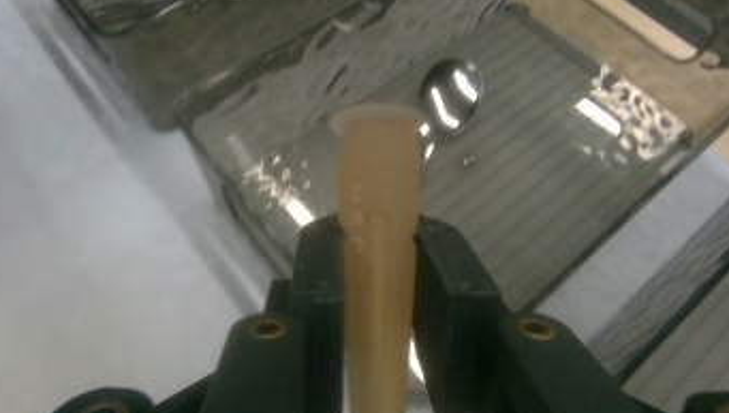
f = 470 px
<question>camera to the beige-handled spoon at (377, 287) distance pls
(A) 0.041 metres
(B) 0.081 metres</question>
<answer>(B) 0.081 metres</answer>
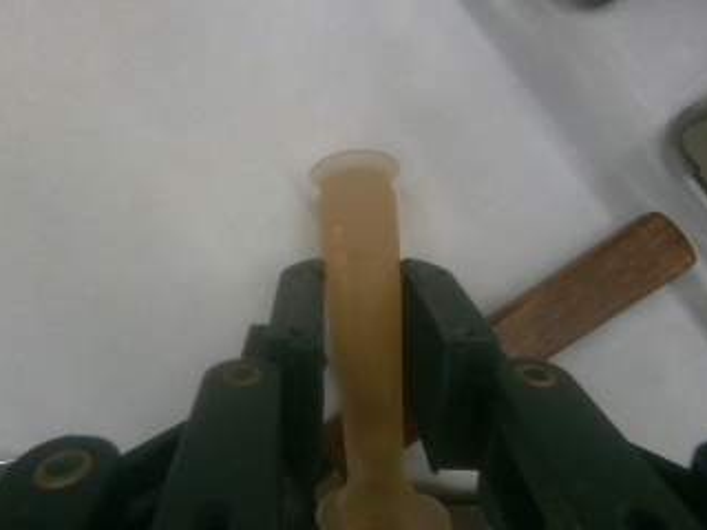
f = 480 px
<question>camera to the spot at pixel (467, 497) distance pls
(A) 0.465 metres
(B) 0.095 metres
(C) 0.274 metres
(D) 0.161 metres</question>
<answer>(B) 0.095 metres</answer>
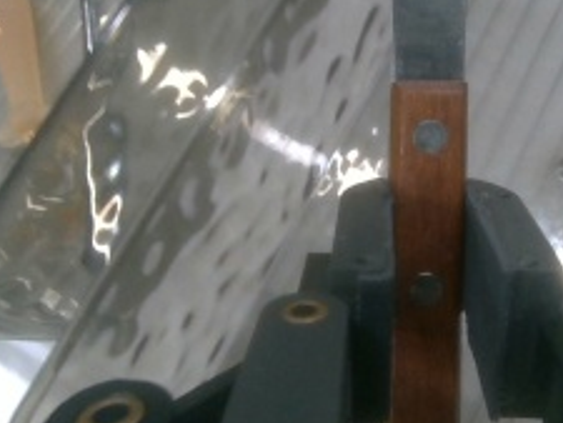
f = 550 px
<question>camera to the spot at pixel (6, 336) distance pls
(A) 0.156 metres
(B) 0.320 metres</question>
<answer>(A) 0.156 metres</answer>
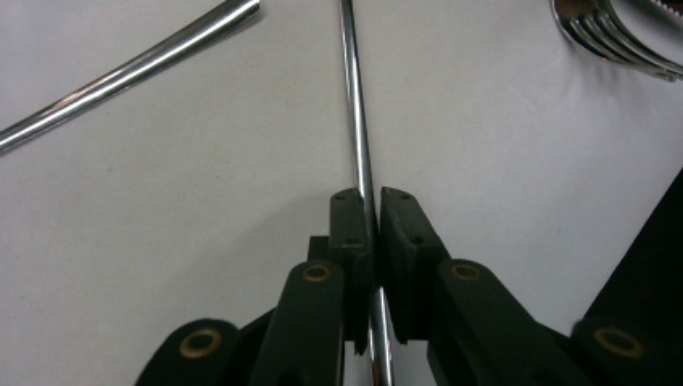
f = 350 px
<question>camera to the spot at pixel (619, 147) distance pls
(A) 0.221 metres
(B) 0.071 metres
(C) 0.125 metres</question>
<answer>(C) 0.125 metres</answer>
